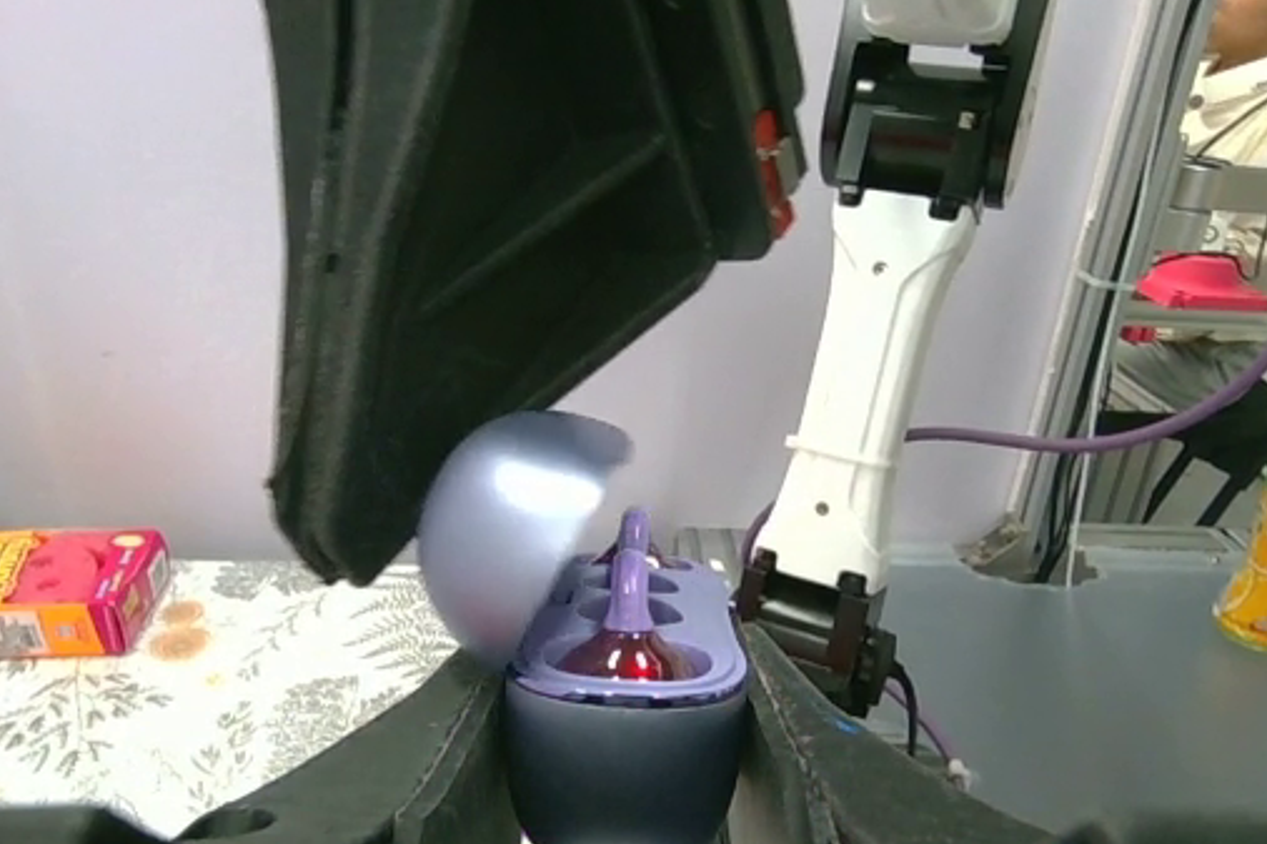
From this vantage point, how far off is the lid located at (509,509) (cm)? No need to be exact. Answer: About 10 cm.
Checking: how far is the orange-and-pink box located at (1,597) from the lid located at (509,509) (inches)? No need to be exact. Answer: 27 in or so.
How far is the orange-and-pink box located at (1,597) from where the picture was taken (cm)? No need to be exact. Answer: The depth is 64 cm.
